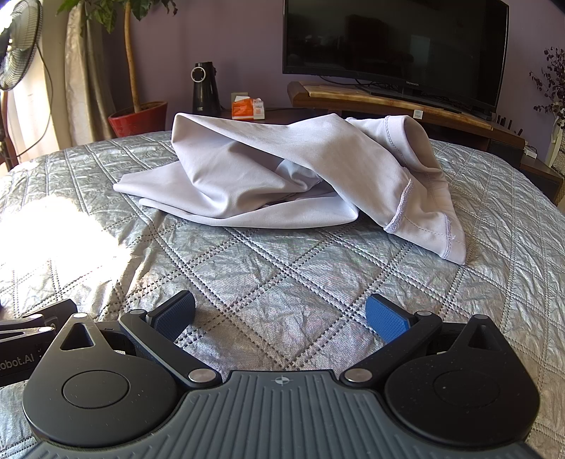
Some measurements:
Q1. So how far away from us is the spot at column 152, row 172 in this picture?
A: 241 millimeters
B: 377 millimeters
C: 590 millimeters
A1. A

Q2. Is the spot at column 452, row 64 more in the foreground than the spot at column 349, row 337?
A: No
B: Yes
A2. A

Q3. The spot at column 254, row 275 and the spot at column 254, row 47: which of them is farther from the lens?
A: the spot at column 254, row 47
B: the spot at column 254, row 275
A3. A

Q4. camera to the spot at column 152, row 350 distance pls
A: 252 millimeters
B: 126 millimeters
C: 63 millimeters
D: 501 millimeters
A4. C

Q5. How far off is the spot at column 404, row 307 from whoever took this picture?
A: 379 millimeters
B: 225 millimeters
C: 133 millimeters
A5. C

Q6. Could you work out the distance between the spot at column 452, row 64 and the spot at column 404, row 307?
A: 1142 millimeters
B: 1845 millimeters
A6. A

